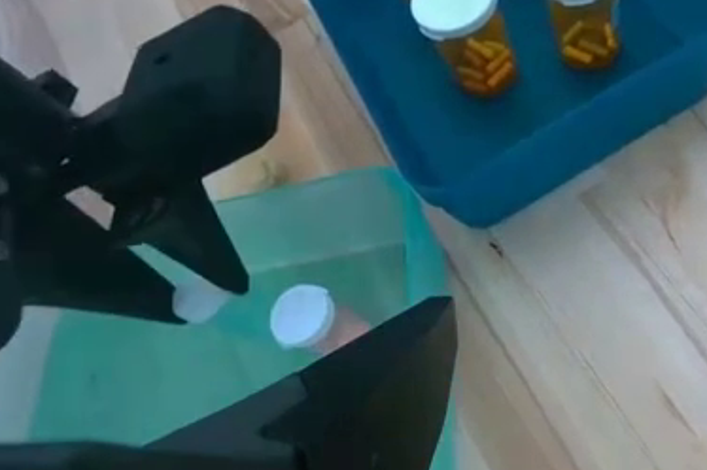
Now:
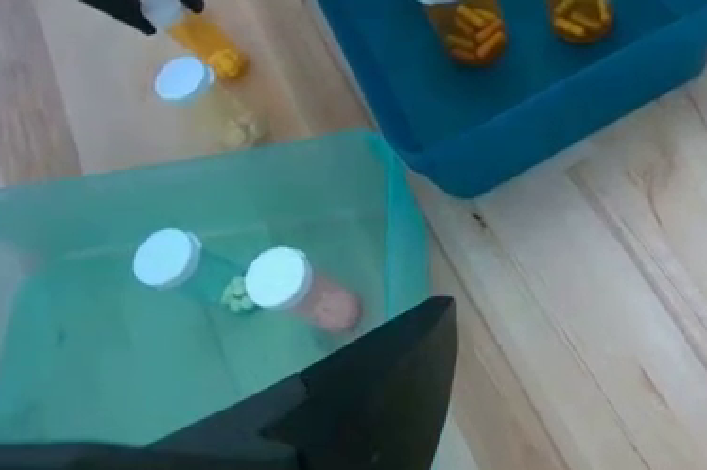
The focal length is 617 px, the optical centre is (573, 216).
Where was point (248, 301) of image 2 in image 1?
[273, 337]
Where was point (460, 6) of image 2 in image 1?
[469, 39]
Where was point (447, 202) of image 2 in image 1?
[463, 233]
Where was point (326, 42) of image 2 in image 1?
[340, 80]
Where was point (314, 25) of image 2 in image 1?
[329, 64]
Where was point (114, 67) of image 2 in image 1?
hidden
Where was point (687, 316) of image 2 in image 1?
[706, 338]
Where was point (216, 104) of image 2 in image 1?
hidden
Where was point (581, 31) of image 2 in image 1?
[589, 58]
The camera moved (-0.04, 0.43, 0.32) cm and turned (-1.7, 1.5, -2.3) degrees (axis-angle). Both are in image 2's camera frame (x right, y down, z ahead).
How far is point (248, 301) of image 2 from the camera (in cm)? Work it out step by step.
Match in image 1: (273, 337)
Lens distortion: small
Corrected for the turn = (273, 337) rotated by (1.7, -1.5, 2.3) degrees = (250, 307)
Shift in y = 307 − 301 = 6 px, too small to triangulate
Depth by eye ≈ 31.6 cm
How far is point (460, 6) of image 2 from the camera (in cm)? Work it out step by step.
Match in image 1: (469, 39)
Lens distortion: small
Corrected for the turn = (469, 39) rotated by (1.7, -1.5, 2.3) degrees = (459, 14)
Shift in y = 14 − 6 = 8 px, too small to triangulate
Depth by eye ≈ 31.7 cm
